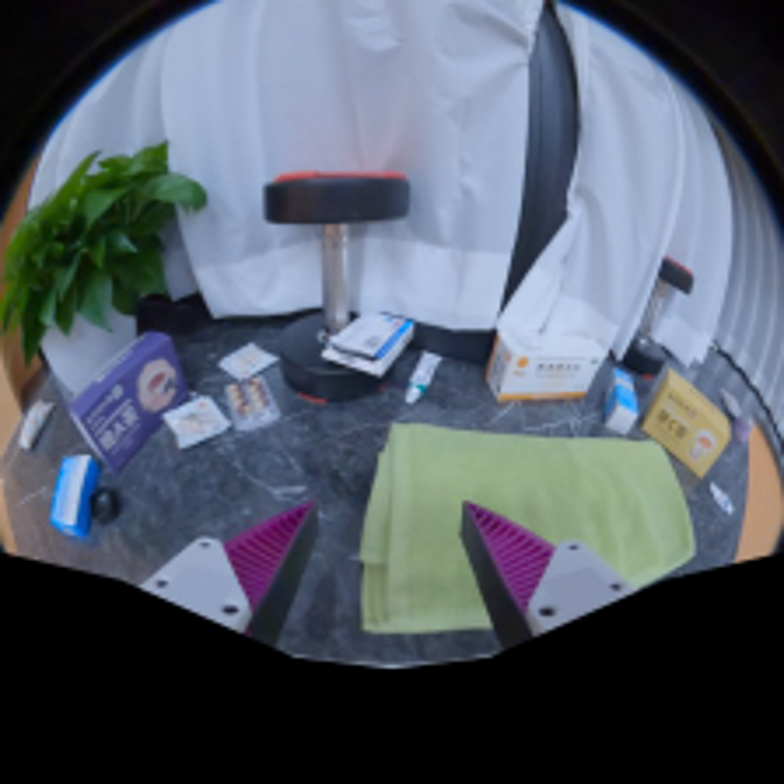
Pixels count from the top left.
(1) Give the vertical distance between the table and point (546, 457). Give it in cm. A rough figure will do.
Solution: 2 centimetres.
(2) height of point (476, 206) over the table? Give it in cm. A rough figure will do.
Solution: 23 centimetres.
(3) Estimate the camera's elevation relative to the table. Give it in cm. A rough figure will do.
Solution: 25 centimetres.
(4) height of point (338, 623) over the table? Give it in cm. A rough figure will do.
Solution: 0 centimetres.
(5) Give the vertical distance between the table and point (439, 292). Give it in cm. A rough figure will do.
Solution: 11 centimetres.
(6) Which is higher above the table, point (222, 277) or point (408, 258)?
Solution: Point (408, 258).
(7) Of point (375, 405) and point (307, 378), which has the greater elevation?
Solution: Point (307, 378).
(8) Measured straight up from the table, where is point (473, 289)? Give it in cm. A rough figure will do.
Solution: 13 centimetres.
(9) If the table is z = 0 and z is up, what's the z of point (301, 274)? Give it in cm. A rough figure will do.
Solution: 11 centimetres.
